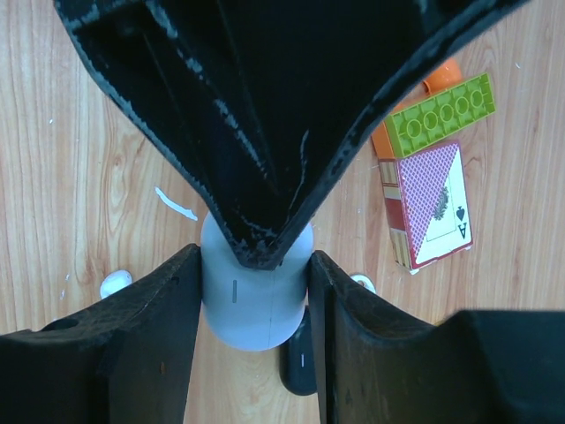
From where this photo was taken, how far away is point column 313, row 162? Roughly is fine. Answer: Approx. 3 inches
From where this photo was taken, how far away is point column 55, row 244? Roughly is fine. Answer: Approx. 9 inches
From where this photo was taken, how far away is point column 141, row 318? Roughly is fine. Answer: Approx. 3 inches
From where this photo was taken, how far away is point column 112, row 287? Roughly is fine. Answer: Approx. 9 inches
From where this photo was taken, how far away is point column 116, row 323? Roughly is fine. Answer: Approx. 3 inches
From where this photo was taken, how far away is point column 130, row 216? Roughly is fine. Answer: Approx. 9 inches
